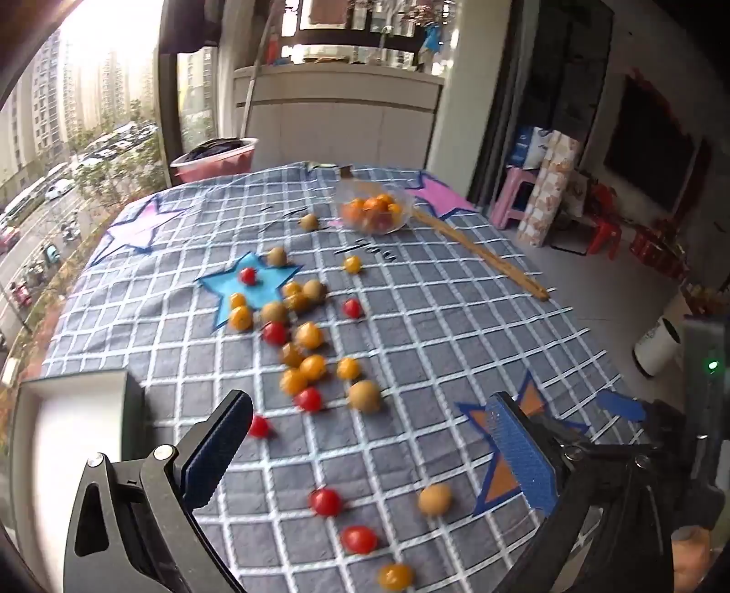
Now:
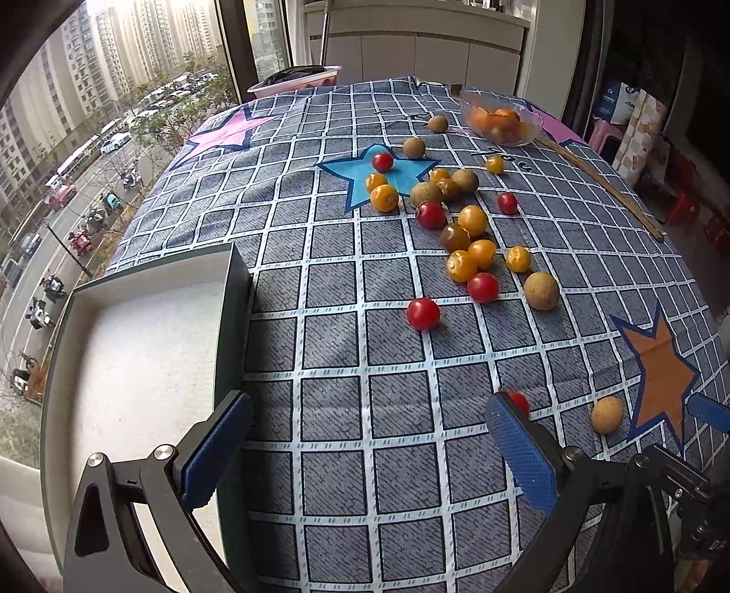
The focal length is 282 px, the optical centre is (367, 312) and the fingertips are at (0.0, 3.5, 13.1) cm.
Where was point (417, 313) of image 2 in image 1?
[252, 427]
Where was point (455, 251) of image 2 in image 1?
[289, 368]
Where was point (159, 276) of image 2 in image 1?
[79, 383]
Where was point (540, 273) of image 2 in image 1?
[363, 383]
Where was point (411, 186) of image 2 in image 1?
[267, 301]
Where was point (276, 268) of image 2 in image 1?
[161, 384]
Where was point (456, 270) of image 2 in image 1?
[286, 387]
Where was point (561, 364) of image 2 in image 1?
[386, 459]
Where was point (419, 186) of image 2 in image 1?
[269, 304]
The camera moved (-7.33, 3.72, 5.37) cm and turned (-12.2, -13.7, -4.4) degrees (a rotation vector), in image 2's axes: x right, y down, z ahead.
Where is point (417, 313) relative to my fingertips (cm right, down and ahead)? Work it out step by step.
In image 1: (252, 427)
Lens distortion: too large to triangulate
Depth ≈ 16.4 cm
Right of the camera = (x − centre x) × depth / focal length = (417 − 367) × 16.4 / 282 = 2.9 cm
Down from the camera = (y − centre y) × depth / focal length = (313 − 312) × 16.4 / 282 = 0.1 cm
From the fingertips = (right, down, depth) − fingertips = (2.9, 0.1, 16.4) − (0.0, 3.5, 13.1) = (2.9, -3.4, 3.3) cm
Would the fingertips close on that exact spot? no
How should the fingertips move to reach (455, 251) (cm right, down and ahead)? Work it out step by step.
In image 1: (289, 368)
Lens distortion: too large to triangulate
Depth ≈ 19.5 cm
Right of the camera ≈ 6.3 cm
Down from the camera ≈ -4.4 cm
From the fingertips = (right, down, depth) − fingertips = (6.3, -4.4, 19.5) − (0.0, 3.5, 13.1) = (6.3, -7.9, 6.4) cm
Would the fingertips close on that exact spot? no
